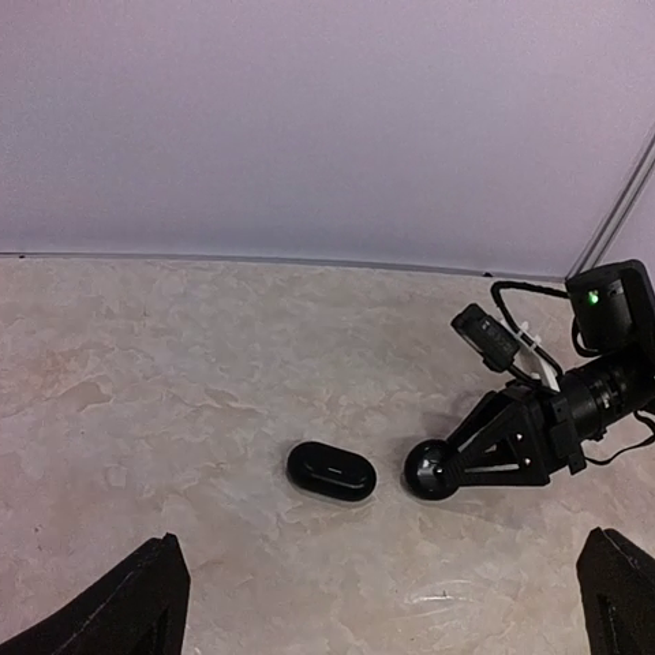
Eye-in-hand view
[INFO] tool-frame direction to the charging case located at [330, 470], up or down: down
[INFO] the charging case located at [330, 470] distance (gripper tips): 25cm
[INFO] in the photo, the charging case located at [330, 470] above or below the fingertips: above
